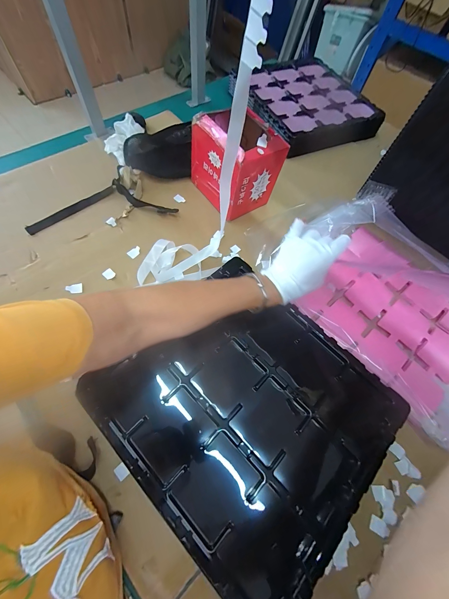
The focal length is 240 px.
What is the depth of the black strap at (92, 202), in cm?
53.6
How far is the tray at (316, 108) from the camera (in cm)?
72.3
